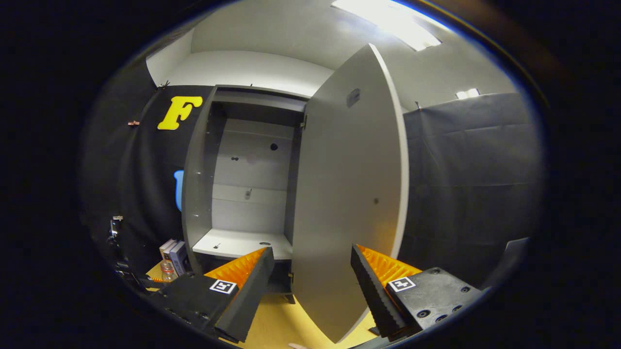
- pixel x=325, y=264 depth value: 26.0cm
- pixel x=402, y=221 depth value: 13.8cm
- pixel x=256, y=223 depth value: 65.0cm
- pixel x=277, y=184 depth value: 70.6cm
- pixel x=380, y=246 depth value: 15.1cm
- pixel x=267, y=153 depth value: 69.8cm
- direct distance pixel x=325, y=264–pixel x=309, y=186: 21.2cm
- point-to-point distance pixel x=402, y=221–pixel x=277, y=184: 62.2cm
